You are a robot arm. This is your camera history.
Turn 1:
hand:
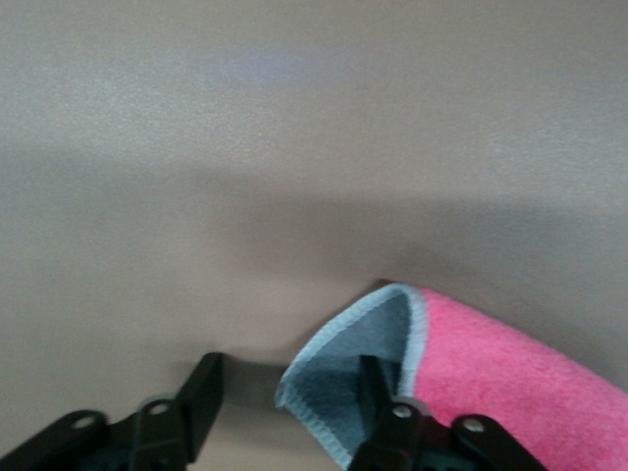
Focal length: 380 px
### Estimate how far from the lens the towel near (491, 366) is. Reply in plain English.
It's about 137 mm away.

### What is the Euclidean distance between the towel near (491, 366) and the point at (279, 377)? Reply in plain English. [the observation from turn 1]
Just about 81 mm.

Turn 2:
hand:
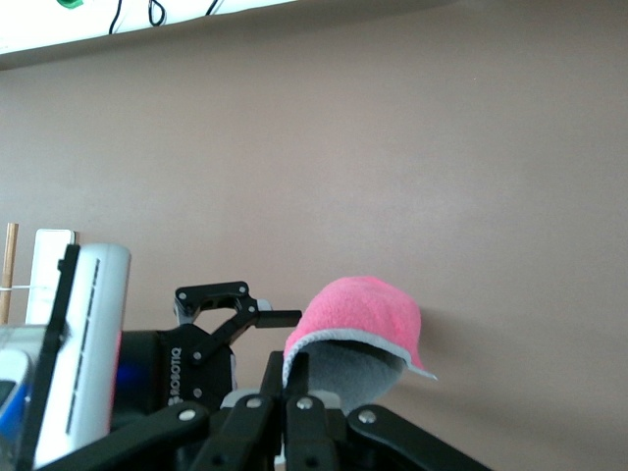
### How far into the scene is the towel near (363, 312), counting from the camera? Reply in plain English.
I'd estimate 159 mm.

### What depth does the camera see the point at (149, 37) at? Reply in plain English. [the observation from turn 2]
The point at (149, 37) sits about 756 mm away.

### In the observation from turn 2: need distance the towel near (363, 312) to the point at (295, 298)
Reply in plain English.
Just about 432 mm.

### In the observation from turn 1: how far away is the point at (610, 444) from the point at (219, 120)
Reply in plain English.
Straight line: 187 mm.

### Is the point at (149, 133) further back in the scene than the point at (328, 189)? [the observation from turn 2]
Yes.

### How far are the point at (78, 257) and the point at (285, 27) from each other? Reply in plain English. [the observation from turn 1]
Somewhere around 115 mm.

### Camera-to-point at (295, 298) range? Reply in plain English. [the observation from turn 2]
Maybe 583 mm.

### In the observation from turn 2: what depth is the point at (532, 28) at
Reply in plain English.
Estimated at 498 mm.

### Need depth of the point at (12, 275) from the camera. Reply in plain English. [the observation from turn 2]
834 mm, roughly.

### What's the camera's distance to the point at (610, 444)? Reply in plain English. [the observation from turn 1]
About 140 mm from the camera.

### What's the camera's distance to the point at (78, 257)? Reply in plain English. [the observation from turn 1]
It's 146 mm away.

